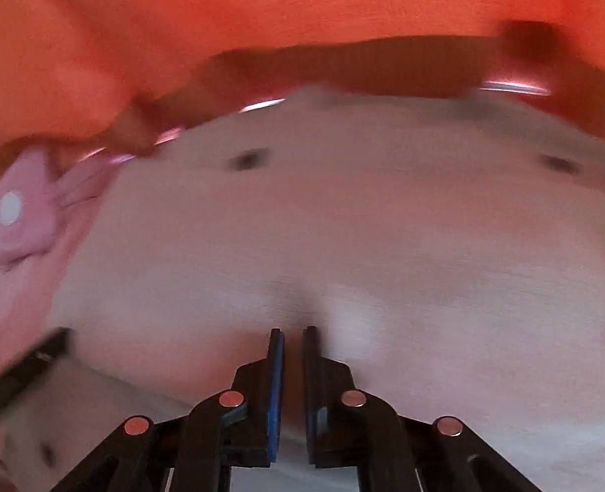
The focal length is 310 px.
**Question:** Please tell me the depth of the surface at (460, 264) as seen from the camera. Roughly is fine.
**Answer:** 136 mm.

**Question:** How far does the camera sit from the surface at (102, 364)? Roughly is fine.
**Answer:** 161 mm.

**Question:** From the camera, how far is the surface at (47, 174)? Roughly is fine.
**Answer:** 282 mm.

